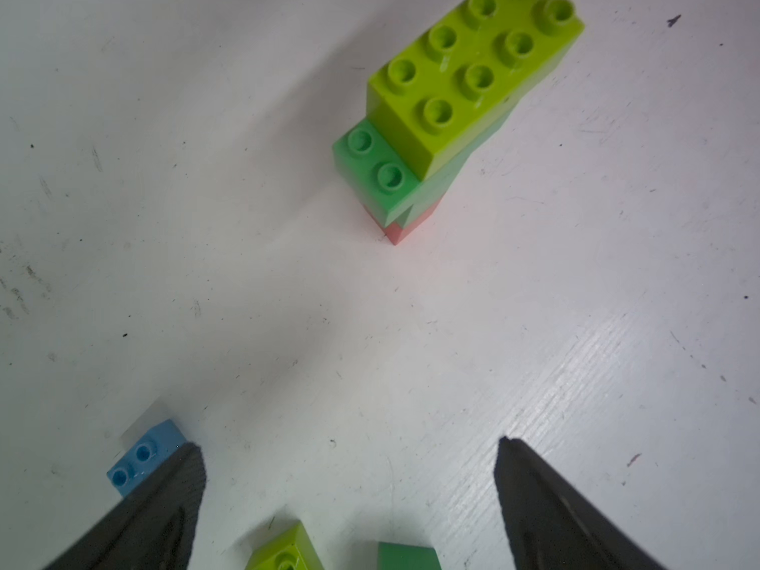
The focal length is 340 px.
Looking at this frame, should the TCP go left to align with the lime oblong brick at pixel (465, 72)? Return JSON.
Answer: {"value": false}
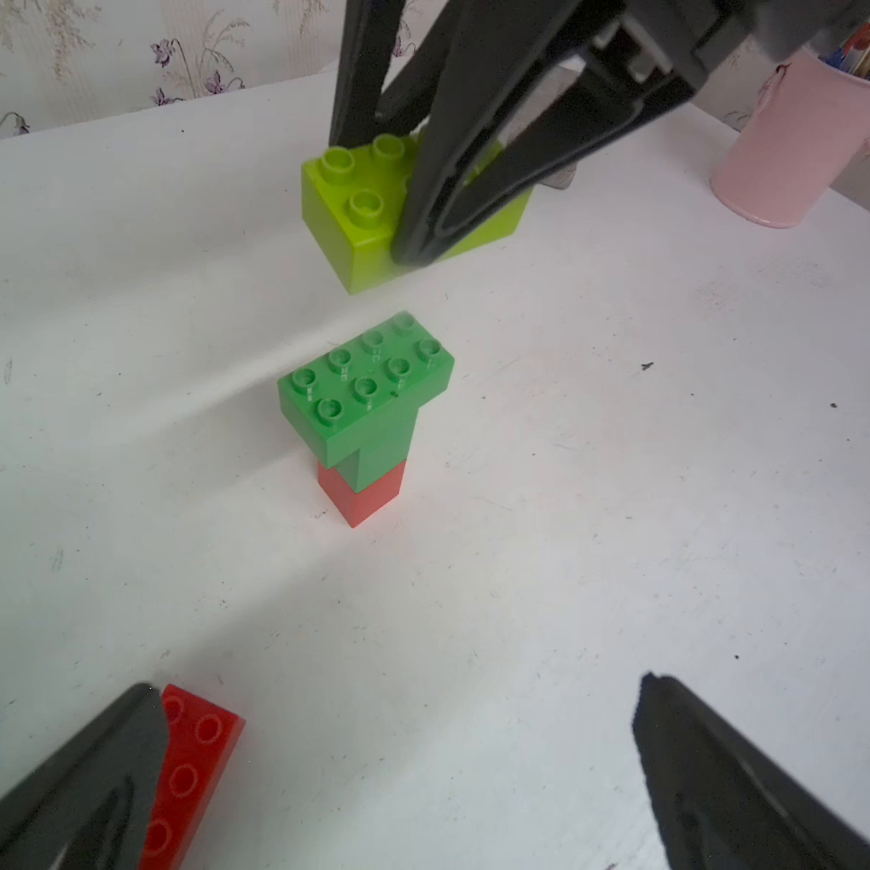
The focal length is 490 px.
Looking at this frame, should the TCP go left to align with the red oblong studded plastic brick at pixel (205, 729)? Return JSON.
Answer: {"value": true}
